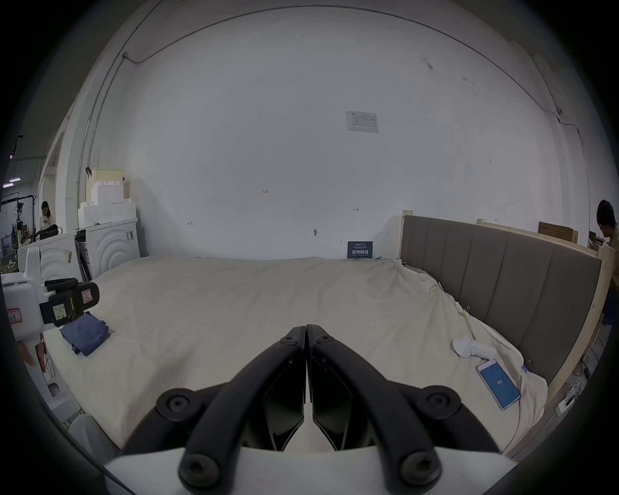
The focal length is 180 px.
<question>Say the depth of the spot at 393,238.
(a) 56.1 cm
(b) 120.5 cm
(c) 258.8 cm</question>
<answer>b</answer>
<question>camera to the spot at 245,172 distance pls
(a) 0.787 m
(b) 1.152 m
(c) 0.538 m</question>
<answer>b</answer>
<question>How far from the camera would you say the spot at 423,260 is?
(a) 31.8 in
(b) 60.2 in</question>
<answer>a</answer>
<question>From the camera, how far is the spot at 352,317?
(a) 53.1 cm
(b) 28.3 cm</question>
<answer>a</answer>
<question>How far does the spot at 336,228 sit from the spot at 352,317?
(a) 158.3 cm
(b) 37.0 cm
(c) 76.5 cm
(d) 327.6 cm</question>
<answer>c</answer>
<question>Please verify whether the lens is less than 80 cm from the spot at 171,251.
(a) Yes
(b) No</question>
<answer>b</answer>
